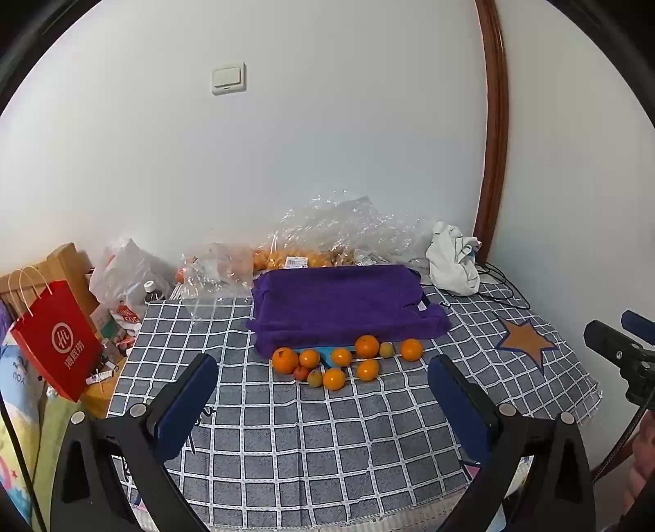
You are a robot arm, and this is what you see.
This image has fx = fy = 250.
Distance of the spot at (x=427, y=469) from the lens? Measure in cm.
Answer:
23.6 cm.
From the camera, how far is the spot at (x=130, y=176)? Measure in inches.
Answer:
20.5 in.
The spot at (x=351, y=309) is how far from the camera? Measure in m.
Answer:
0.514 m.
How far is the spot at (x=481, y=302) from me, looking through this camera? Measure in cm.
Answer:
53.4 cm.
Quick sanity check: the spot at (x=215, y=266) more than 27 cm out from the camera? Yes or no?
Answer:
Yes.
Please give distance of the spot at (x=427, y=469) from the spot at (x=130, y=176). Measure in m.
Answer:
0.927 m.
